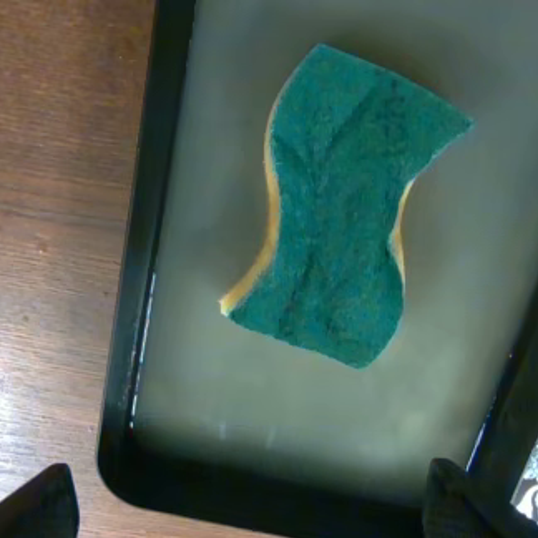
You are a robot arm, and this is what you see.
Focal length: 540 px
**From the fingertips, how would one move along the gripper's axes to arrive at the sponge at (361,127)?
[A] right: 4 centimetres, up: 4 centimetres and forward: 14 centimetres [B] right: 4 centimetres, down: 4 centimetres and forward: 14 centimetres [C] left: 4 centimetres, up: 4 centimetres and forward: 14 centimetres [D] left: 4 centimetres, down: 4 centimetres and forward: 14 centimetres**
A

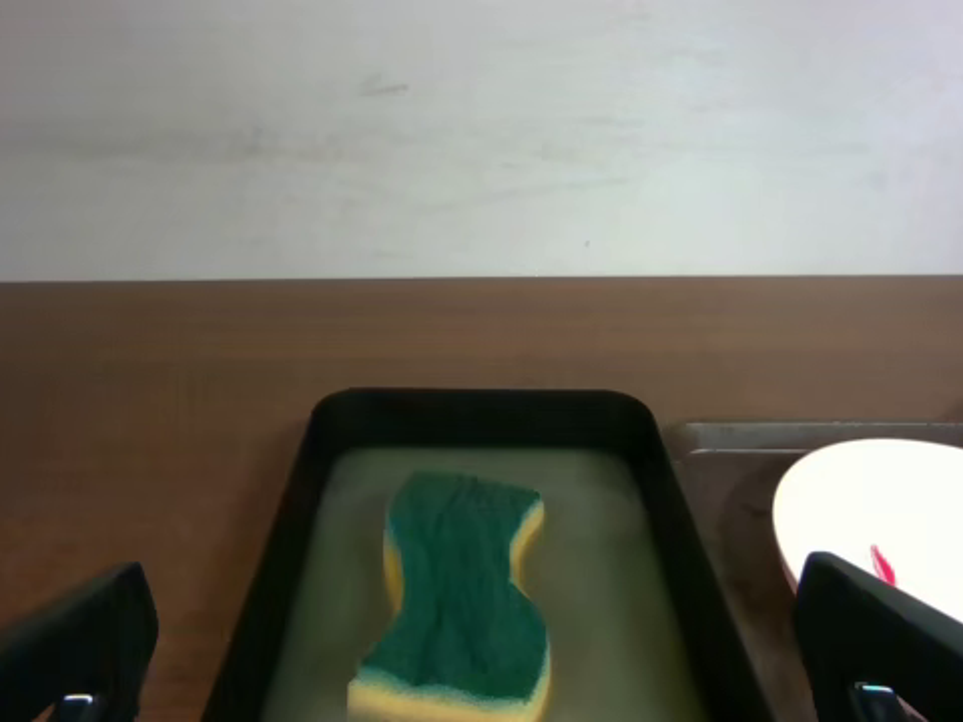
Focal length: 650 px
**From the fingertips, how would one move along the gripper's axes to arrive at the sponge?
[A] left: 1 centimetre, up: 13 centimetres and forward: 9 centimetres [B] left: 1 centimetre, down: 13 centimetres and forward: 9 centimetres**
B

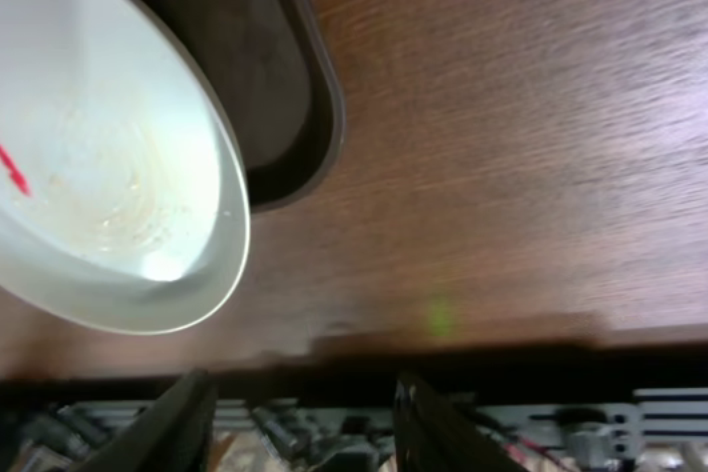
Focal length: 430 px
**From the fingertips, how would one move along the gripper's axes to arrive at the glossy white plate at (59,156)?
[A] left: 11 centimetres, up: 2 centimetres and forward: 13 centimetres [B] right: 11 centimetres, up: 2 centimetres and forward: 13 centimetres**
A

